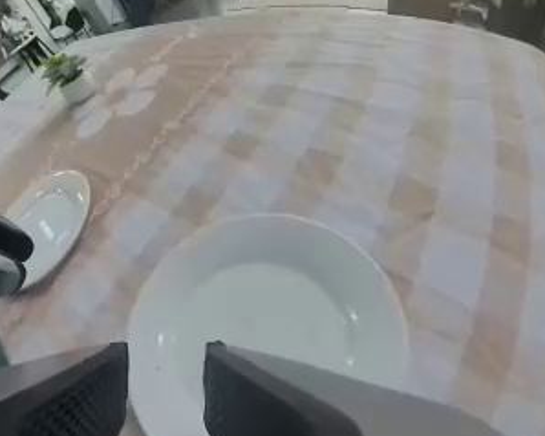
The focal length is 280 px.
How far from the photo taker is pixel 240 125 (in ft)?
0.847

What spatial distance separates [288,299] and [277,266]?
0.021 m

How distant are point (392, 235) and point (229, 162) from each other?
137 mm

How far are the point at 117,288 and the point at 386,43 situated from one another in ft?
1.274

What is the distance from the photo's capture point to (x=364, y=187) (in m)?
0.203

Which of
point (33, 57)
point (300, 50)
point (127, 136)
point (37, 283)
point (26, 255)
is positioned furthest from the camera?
point (33, 57)

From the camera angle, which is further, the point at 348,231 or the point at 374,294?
the point at 348,231

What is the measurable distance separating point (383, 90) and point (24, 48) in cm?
574.2

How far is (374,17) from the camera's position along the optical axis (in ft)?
1.153

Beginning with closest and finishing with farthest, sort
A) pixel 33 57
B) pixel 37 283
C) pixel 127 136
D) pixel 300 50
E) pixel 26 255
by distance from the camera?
pixel 26 255 → pixel 37 283 → pixel 127 136 → pixel 300 50 → pixel 33 57

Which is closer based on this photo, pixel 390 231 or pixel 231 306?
pixel 231 306

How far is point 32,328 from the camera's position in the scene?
0.162 meters

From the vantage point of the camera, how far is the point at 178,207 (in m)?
0.214

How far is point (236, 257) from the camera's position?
0.176m

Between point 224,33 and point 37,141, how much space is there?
364mm

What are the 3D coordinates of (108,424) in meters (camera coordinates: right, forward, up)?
(-0.050, 0.070, -0.073)

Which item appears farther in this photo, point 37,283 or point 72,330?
point 37,283

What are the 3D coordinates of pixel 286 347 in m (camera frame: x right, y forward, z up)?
(0.010, 0.148, -0.070)

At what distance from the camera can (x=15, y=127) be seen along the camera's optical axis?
38.4 cm

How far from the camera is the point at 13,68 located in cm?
353.1

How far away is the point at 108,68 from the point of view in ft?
1.374

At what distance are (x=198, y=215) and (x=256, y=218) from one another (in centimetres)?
5.4

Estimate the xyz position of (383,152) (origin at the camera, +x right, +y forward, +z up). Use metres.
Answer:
(0.087, 0.218, 0.049)
